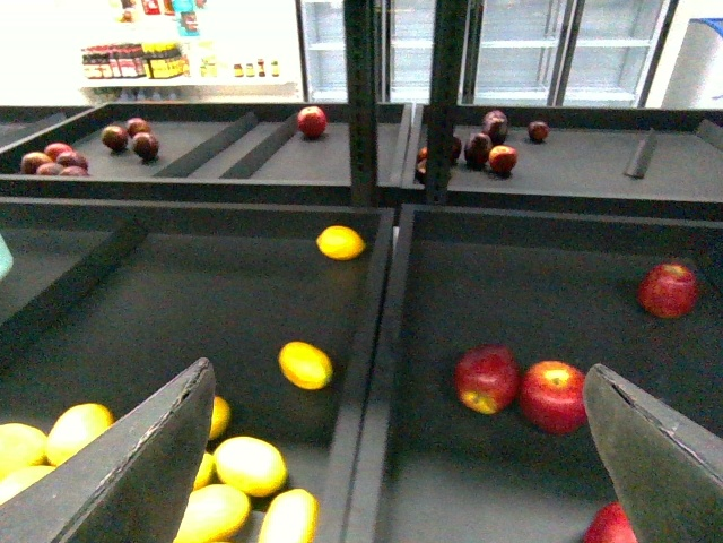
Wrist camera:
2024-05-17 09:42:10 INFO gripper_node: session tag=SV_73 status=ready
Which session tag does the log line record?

SV_73

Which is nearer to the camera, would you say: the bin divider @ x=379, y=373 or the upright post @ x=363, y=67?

The bin divider.

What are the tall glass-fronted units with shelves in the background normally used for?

They are normally used for keeping food and drinks cold while on display.

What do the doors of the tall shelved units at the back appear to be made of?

Apparently glass, with metal frames.

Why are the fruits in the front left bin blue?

They are yellow, not blue.

